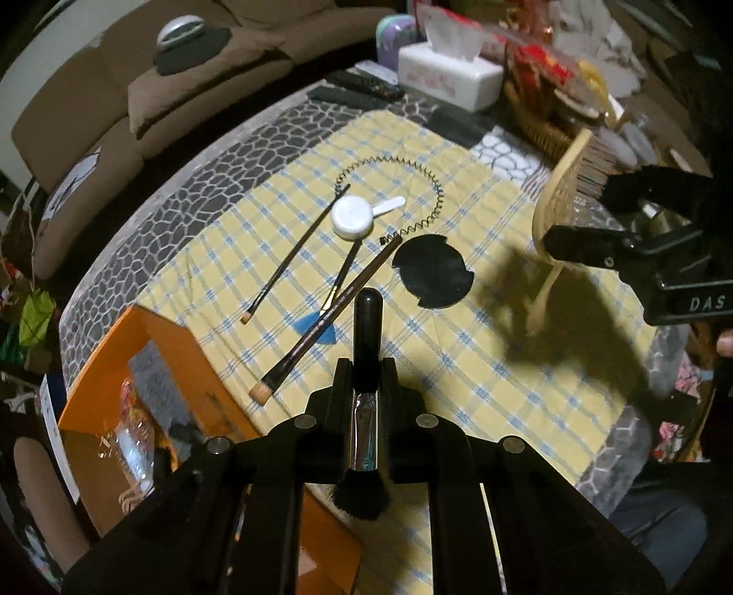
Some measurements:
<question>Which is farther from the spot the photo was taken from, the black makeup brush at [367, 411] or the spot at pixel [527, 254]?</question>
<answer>the spot at pixel [527, 254]</answer>
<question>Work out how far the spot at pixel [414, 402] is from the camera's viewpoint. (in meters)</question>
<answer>0.091 m</answer>
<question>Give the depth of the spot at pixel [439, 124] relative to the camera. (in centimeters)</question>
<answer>37.7 cm</answer>
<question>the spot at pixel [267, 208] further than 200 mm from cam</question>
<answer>yes</answer>
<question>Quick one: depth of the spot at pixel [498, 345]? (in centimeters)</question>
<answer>25.0 cm</answer>
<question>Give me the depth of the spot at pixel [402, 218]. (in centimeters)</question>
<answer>31.4 cm</answer>
